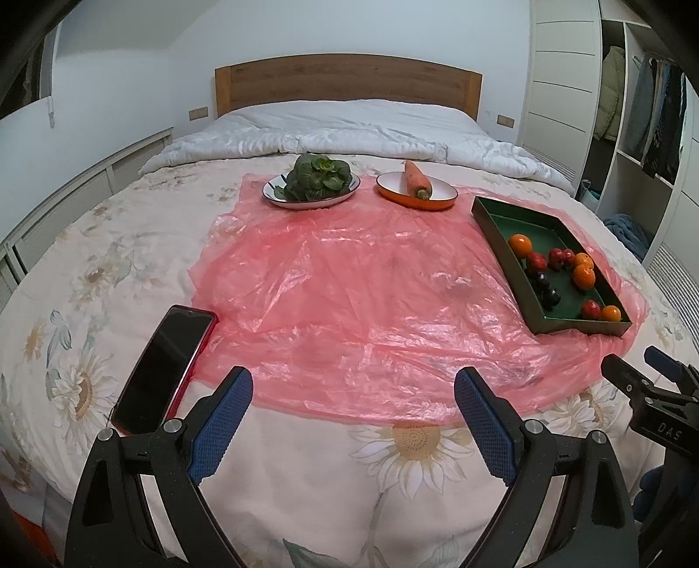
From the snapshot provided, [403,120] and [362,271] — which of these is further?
[403,120]

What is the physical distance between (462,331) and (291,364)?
0.171m

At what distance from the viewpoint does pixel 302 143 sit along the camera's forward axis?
29.66 inches

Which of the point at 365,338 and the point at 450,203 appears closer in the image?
the point at 365,338

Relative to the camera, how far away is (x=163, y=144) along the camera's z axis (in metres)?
1.441

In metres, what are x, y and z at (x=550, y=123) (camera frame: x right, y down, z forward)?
(1.429, -1.222, 1.208)

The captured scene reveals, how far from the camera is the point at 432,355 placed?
23.6cm

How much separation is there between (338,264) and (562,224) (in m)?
0.489

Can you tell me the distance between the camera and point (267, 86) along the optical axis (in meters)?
1.335

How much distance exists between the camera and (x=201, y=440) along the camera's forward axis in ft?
0.206

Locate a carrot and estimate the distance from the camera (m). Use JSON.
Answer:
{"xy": [416, 185], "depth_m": 0.457}

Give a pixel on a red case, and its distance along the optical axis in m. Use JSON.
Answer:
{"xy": [163, 365], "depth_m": 0.213}

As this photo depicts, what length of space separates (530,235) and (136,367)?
63.9 cm

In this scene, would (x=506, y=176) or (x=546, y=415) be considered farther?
(x=506, y=176)

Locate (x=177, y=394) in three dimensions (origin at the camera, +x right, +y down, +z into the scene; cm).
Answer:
(-15.6, 9.0, 19.4)

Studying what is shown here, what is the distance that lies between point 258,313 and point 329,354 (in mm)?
88

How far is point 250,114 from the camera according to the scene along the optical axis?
1.138 m

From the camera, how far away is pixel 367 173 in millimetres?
611

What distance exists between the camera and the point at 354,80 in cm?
134.3
